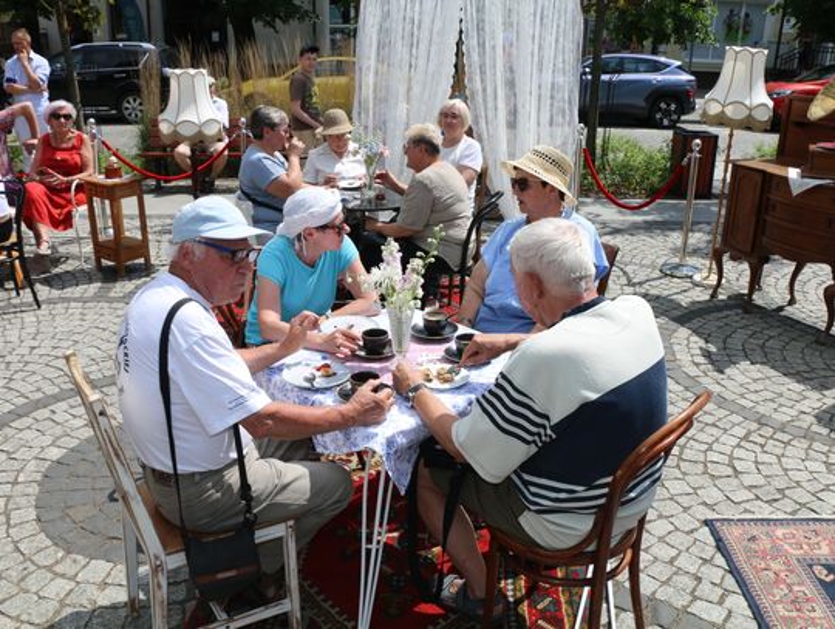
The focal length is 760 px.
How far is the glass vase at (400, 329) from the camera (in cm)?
292.6
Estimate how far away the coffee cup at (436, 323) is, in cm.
324.2
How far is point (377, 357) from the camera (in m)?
3.02
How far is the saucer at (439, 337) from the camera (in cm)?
325.2
